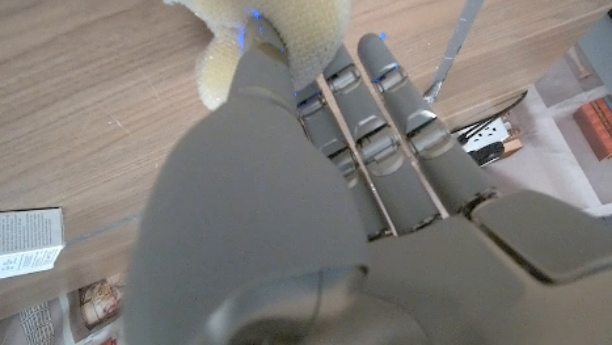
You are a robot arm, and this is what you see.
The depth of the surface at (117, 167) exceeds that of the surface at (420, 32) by 51 mm.
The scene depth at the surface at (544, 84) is 543 mm.
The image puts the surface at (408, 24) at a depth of 224 mm.
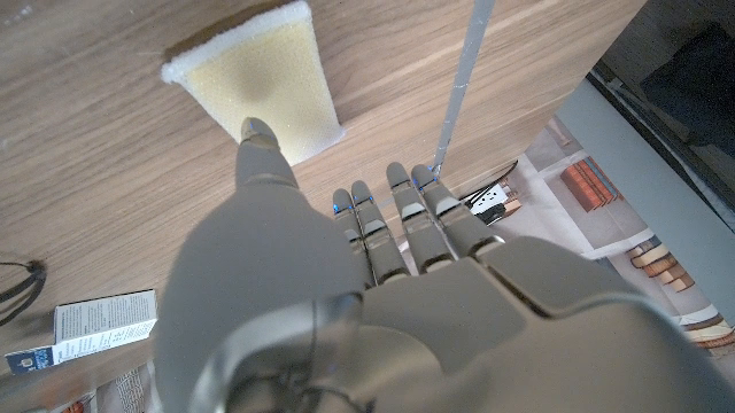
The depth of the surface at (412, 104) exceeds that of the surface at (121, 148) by 85 mm.
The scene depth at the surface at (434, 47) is 199 mm.
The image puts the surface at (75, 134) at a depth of 143 mm.
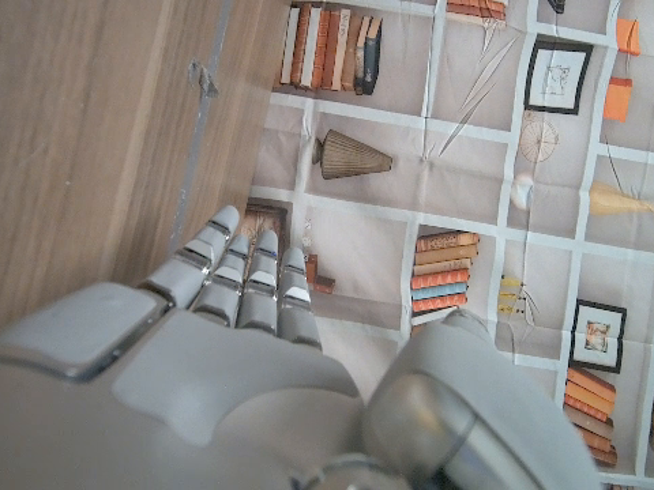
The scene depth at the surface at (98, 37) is 117 mm.
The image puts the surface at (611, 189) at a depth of 578 mm.
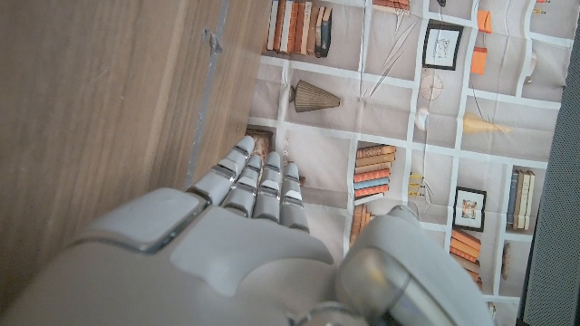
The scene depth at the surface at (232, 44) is 301 mm.
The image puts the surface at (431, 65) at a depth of 544 mm.
